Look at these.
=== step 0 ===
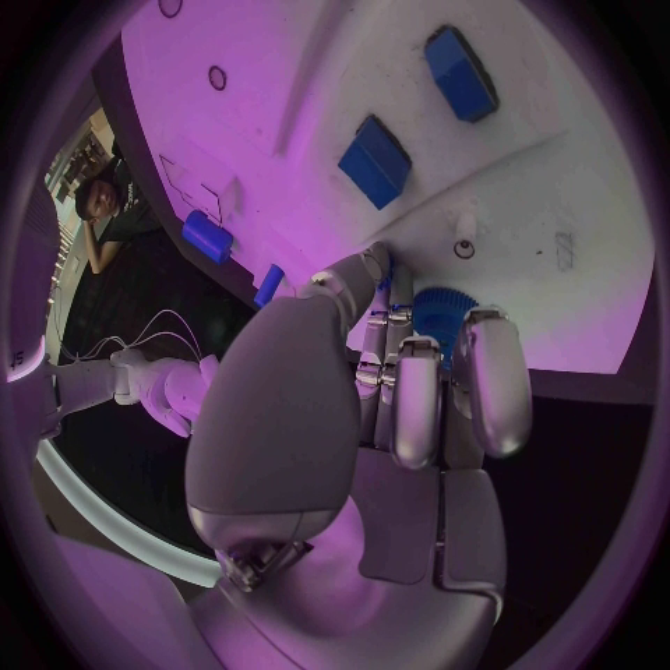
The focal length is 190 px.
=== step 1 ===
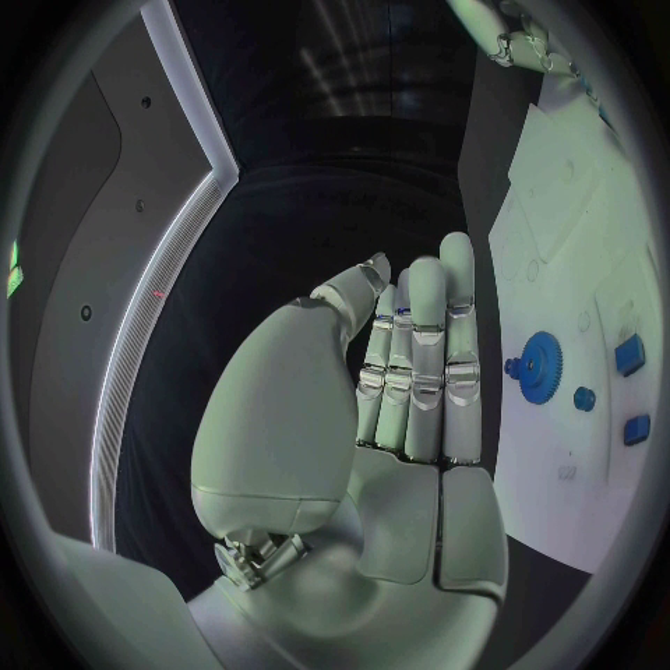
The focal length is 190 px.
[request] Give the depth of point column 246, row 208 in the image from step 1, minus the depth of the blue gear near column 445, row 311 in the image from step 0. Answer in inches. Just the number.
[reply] 36.0
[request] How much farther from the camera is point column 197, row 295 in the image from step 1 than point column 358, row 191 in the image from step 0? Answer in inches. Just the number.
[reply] 33.0
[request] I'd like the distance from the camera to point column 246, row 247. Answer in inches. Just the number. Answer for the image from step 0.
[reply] 8.4
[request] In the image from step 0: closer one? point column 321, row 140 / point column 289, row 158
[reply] point column 321, row 140
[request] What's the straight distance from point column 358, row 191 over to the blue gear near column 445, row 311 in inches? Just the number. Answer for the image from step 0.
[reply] 3.2
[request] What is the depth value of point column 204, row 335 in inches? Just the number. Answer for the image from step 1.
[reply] 32.5
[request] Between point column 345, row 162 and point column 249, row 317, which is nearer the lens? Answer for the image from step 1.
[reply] point column 249, row 317
